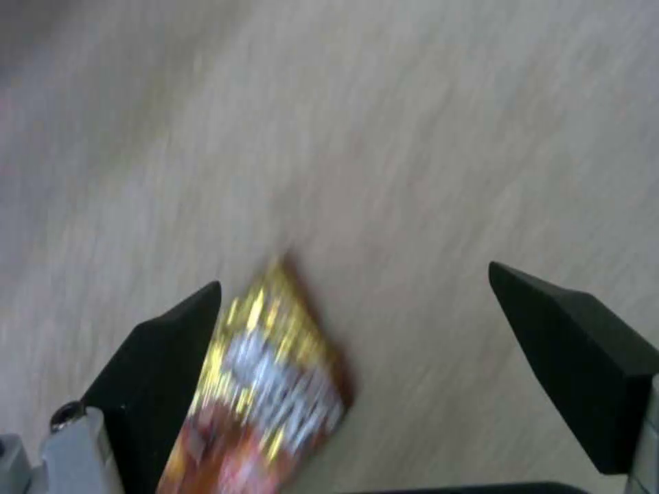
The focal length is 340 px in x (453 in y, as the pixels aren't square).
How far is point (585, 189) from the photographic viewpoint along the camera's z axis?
0.185 metres

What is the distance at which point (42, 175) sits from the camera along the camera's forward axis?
0.263 meters

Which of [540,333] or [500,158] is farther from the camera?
[500,158]

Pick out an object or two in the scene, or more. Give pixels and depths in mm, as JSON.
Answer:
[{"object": "gold-brown snack wrapper", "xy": [257, 391], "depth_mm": 169}]

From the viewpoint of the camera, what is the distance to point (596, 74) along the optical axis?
208mm

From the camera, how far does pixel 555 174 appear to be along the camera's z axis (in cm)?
19.1

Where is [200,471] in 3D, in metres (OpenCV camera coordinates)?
(-0.060, 0.081, 0.159)

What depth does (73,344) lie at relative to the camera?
20.7 centimetres

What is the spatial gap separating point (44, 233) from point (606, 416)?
316 mm

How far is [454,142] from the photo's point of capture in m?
0.209

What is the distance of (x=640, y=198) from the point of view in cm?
17.8

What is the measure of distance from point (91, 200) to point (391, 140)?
0.708ft

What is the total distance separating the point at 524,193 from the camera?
190 millimetres

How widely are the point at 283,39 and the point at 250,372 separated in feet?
0.637

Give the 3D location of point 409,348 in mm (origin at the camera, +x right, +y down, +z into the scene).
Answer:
(41, 41, 173)

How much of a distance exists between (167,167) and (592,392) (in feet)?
0.823

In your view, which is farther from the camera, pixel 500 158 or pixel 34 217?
pixel 34 217

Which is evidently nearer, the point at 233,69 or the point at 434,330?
the point at 434,330
